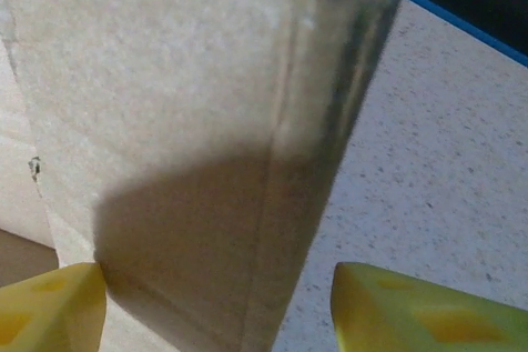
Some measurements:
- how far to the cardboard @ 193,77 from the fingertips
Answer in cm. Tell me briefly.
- roughly 5.4cm
